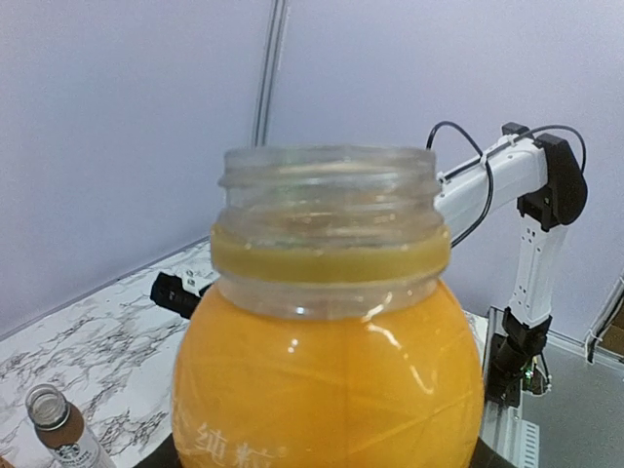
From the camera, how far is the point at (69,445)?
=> 19.1cm
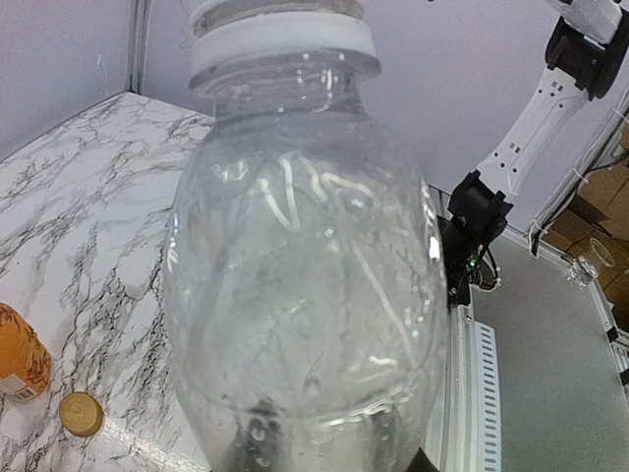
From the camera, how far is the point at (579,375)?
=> 41.5cm
